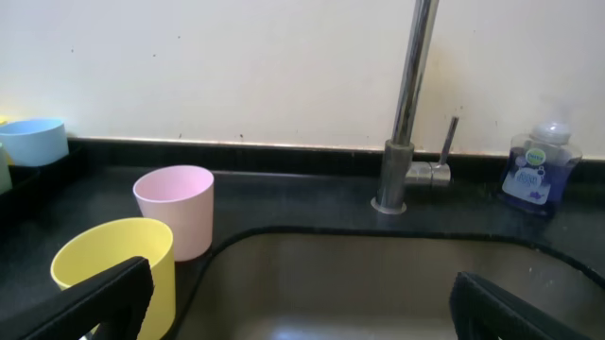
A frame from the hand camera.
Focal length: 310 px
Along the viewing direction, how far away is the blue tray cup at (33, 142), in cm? 42.0 cm
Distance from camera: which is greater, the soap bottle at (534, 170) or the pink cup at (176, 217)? the soap bottle
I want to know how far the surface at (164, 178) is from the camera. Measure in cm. 33.1 cm
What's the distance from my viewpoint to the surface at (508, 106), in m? 0.466 m
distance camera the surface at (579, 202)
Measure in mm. 460 mm
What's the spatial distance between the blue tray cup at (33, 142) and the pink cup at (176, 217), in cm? 29.0 cm
